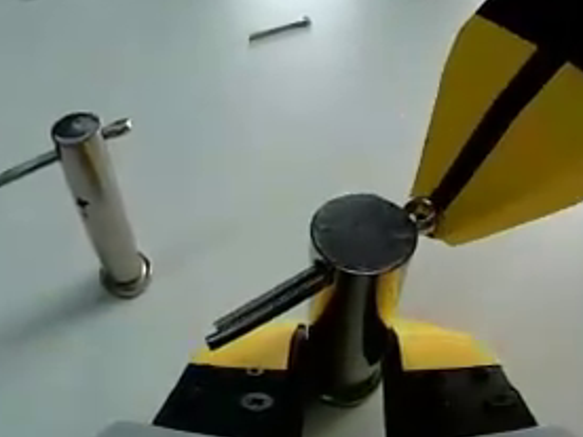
### For my depth test, please say which of the surface at [96, 317] and the surface at [440, 123] is the farther object. Answer in a sentence.
In this photo, of the surface at [96, 317] and the surface at [440, 123], the more distant one is the surface at [96, 317].

### Point to a loose cotter pin.
[277, 30]

### Need the camera-distance difference: the surface at [341, 5] minus the surface at [448, 237]. Answer in a sentence.
Along the optical axis, the surface at [341, 5] is offset behind the surface at [448, 237] by 9.1 inches.

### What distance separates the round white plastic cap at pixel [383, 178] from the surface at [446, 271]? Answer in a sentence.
This image doesn't seem to have a round white plastic cap in it.

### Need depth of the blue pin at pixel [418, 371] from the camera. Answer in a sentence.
I don't see a blue pin.

